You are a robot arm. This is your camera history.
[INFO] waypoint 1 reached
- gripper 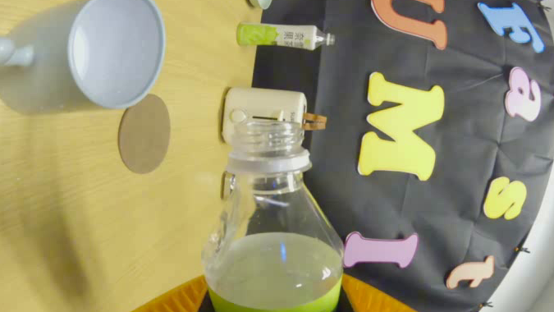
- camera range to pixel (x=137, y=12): 0.13 m.
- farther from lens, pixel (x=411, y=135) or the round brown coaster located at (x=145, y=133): Pixel (x=411, y=135).
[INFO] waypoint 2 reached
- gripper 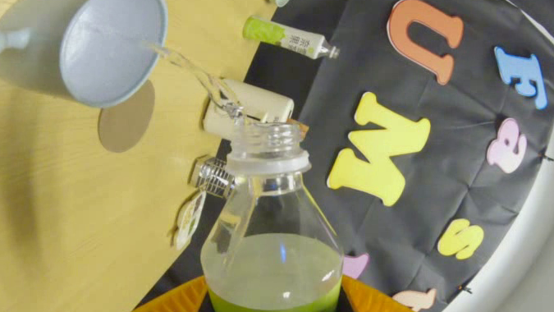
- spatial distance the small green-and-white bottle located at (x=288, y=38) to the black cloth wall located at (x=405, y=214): 0.78 m.
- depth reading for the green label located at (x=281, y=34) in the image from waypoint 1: 0.51 m.
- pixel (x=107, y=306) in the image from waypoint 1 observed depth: 0.22 m.
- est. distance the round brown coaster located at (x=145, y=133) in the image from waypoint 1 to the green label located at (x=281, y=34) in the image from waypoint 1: 0.38 m.
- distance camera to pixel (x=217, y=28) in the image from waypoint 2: 0.45 m.
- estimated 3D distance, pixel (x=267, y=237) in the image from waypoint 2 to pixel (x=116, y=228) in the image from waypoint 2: 0.41 m.
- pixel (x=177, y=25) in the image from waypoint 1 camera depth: 0.33 m.
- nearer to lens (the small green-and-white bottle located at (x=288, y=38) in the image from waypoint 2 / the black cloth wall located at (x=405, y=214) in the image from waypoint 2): The small green-and-white bottle.
